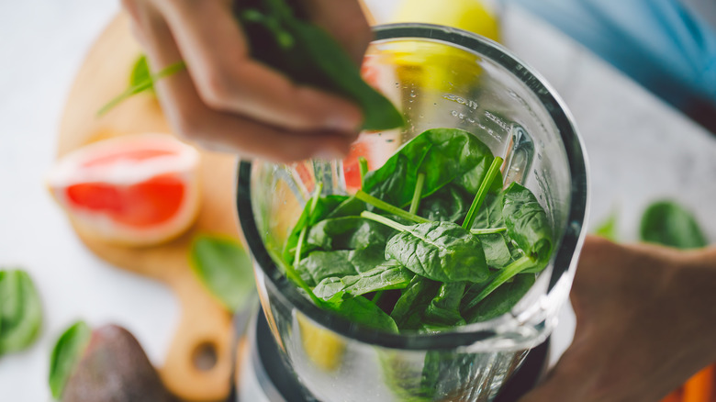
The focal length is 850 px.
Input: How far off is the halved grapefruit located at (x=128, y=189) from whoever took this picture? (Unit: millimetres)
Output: Around 612 mm
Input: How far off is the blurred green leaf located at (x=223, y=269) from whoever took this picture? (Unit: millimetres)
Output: Around 590 mm
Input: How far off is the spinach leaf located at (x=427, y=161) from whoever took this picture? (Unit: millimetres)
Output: Around 377 mm
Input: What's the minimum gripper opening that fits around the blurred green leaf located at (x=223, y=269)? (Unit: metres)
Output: Around 0.036 m
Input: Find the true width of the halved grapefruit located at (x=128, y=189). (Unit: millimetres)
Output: Around 106 mm
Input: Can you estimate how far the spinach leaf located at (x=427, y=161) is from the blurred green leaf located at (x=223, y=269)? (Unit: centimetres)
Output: Around 25.5 cm
